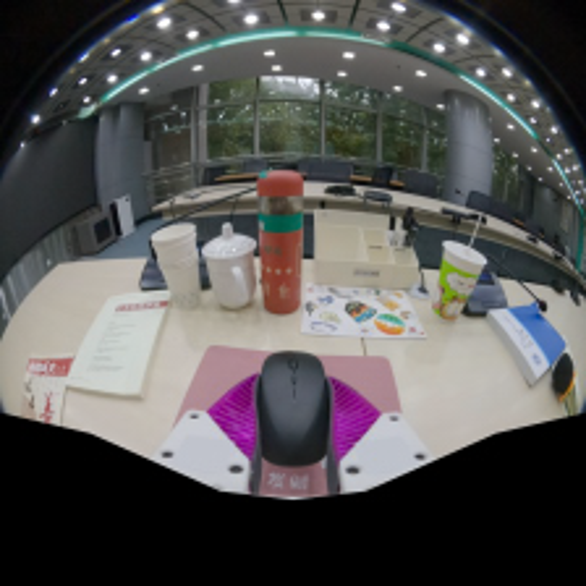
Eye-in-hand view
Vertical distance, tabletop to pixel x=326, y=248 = 6.2 cm
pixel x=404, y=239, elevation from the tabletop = 9.4 cm
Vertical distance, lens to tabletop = 24.3 cm
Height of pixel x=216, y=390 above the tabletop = 0.0 cm
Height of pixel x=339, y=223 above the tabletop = 9.9 cm
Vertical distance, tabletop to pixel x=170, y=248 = 12.3 cm
